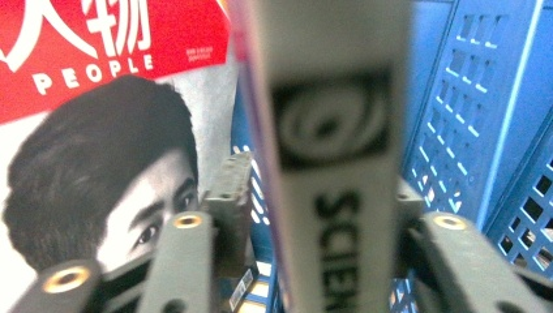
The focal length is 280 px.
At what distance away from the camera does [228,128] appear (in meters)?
0.221

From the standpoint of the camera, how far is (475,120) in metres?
0.133

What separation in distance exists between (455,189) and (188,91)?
153 millimetres

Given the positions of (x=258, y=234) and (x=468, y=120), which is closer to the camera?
(x=468, y=120)

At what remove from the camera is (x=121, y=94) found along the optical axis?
124mm

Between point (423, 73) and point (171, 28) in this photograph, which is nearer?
point (171, 28)

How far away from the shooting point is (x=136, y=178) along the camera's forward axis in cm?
13.8

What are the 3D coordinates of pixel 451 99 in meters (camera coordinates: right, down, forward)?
(0.101, -0.032, 0.162)

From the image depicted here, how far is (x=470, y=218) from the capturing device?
0.122 m

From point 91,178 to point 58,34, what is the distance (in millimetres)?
54

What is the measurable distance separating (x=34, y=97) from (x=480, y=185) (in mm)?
171

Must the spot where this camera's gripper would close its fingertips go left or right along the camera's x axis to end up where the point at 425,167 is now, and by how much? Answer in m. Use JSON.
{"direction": "right", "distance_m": 0.089}

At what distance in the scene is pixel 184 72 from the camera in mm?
158

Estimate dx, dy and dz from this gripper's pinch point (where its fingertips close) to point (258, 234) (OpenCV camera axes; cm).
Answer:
(-2.6, 7.3, 17.7)

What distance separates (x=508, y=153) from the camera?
0.210 meters

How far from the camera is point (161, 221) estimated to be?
0.158 m

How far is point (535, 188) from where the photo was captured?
198 mm

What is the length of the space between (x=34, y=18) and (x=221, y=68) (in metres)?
0.104

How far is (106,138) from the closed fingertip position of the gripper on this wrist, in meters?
0.082

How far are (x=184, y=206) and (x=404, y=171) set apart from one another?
0.551 feet

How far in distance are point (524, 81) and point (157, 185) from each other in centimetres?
24.2

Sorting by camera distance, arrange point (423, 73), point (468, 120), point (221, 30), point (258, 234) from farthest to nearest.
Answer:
1. point (258, 234)
2. point (423, 73)
3. point (221, 30)
4. point (468, 120)

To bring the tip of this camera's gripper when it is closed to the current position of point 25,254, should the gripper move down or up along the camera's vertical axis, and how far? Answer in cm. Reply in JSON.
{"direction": "down", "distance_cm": 2.6}

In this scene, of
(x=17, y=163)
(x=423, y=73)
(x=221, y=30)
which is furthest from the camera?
(x=423, y=73)

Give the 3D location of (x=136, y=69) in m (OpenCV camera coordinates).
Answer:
(-0.063, -0.039, 0.128)

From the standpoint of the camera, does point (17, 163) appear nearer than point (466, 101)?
Yes

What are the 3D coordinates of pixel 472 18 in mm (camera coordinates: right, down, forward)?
(106, -74, 151)
